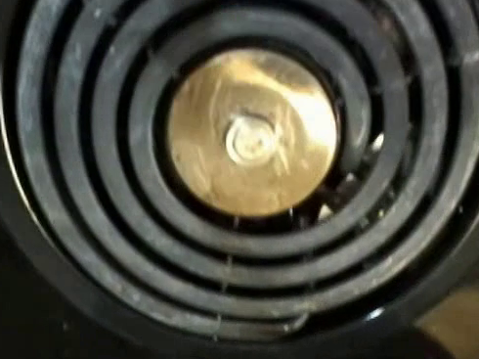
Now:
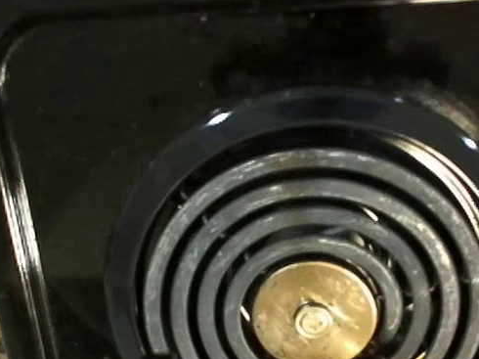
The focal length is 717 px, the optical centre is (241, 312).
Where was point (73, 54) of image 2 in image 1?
out of view
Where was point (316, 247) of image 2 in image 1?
[244, 28]
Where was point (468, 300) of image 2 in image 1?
[459, 92]
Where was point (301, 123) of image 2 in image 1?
out of view
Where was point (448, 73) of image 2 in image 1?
out of view
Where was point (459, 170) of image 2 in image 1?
out of view
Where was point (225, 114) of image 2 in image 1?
out of view
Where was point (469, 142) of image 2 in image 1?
out of view
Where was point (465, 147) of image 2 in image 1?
out of view
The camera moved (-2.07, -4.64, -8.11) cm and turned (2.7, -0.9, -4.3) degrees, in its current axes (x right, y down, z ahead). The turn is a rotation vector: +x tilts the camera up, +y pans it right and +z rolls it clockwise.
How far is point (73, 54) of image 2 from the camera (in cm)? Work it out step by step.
Match in image 1: out of view, so can't triangulate
Estimated depth ≈ 27.5 cm
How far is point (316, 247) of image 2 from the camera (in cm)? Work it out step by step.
Match in image 1: (244, 28)
Lens distortion: small
With the camera's turn undone = (244, 28) rotated by (-2.7, 0.9, 4.3) degrees = (275, 68)
Parallax in y = 68 − 247 = -179 px
Pixels from centre = 68 − 312 = -244 px
Depth = (focal length × move down − pixels from centre × move ahead) ÷ parallax = (717 × (-4.64) − (-244) × (-8.11)) ÷ (-179) = (-3326.88 − 1978.84) ÷ (-179) = -5305.72 ÷ (-179) = 29.6 cm
